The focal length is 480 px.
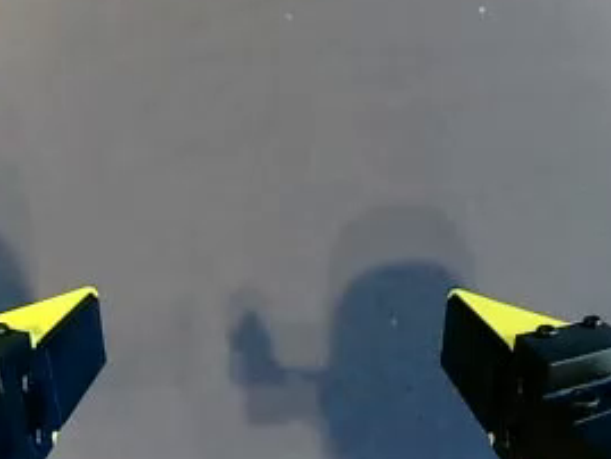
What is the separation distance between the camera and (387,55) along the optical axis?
239 mm

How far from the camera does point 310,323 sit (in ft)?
0.788

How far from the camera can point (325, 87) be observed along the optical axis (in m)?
0.244

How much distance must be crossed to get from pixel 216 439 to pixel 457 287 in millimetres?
150

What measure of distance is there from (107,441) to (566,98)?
1.070ft

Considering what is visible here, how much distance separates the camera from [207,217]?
253 millimetres

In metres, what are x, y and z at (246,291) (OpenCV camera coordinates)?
(-0.030, 0.033, 0.247)

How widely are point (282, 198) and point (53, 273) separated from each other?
0.155m

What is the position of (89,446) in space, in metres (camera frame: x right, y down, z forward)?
(-0.130, 0.145, 0.261)

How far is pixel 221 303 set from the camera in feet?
0.818

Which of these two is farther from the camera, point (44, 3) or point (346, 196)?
point (44, 3)

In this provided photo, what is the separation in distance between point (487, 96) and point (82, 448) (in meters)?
0.316

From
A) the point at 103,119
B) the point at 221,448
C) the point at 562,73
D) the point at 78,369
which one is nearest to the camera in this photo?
the point at 78,369

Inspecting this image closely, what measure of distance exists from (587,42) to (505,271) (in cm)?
13.3

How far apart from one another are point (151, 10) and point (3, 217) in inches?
6.87

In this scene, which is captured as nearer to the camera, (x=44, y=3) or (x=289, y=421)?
(x=289, y=421)

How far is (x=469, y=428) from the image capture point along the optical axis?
222mm

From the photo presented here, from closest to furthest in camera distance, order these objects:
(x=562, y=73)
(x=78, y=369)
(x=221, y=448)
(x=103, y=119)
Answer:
(x=78, y=369) → (x=562, y=73) → (x=221, y=448) → (x=103, y=119)

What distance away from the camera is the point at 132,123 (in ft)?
0.871

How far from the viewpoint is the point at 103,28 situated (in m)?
0.275

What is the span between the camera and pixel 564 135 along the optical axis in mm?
219

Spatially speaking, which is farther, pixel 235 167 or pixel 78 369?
pixel 235 167

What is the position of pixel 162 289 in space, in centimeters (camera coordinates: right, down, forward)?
(-7.8, 3.5, 25.6)
